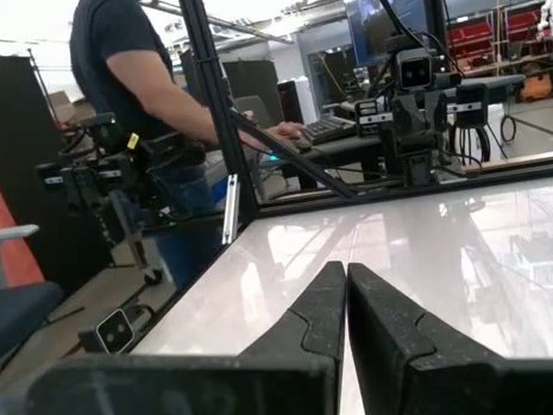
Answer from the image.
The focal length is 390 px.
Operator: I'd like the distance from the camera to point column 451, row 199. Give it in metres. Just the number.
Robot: 0.749
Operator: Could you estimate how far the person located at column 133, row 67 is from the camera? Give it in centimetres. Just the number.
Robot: 97.3
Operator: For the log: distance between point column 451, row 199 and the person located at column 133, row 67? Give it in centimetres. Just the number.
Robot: 80.1
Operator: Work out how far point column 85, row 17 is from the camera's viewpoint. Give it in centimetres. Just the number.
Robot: 97.1
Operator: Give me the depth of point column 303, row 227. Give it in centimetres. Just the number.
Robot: 81.9
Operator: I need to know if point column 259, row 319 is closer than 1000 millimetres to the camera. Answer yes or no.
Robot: Yes
